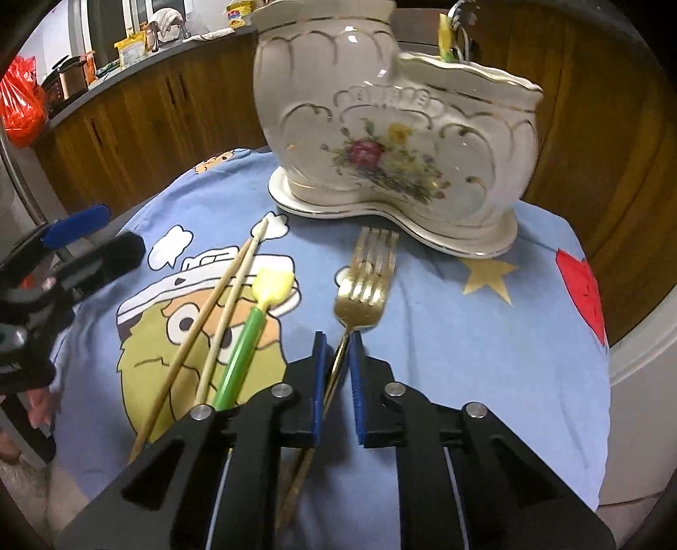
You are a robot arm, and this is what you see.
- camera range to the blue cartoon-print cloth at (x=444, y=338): 12.9 cm
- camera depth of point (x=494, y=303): 13.8 cm
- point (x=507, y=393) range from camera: 10.4 cm
